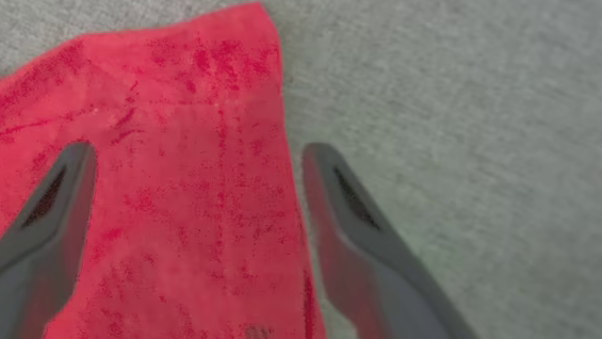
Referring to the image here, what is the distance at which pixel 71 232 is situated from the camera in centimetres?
8.2

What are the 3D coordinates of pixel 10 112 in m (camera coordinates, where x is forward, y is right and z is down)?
(0.115, -0.069, -0.013)

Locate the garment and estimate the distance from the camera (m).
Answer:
(193, 70), 0.120 m

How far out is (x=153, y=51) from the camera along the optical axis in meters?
0.12

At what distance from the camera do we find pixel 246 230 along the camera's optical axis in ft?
0.41

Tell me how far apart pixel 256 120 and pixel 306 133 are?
0.01 meters

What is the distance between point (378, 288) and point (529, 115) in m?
0.09

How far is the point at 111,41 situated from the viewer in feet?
0.37

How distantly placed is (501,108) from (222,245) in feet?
0.26

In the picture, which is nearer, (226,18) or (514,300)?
(226,18)

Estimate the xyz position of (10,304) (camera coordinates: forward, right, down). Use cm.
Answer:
(6.5, -3.9, 1.8)

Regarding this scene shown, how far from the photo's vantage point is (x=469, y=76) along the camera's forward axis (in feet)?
0.46

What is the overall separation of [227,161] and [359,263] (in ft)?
0.17

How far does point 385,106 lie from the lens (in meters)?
0.14

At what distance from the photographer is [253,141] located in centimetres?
12.5

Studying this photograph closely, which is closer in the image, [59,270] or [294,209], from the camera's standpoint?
[59,270]

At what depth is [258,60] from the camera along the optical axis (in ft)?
0.41
